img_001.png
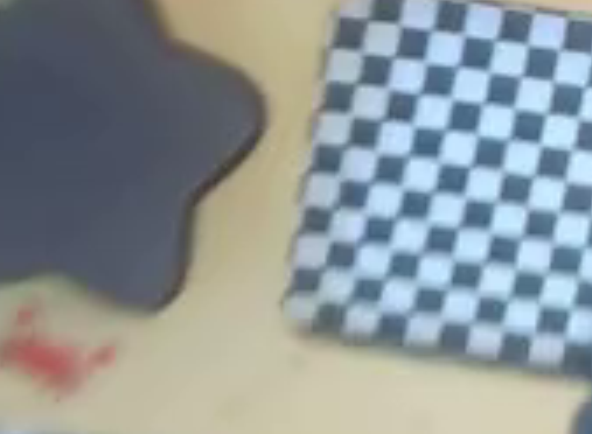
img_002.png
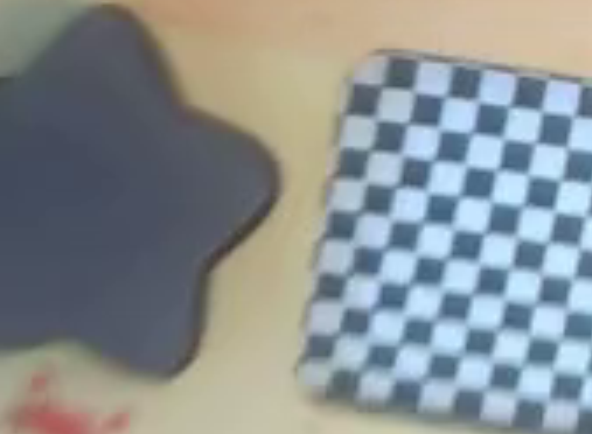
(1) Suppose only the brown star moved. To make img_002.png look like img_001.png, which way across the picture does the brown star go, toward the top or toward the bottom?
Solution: toward the top
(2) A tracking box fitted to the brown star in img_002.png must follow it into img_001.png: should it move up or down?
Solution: up
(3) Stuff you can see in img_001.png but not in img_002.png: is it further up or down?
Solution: down
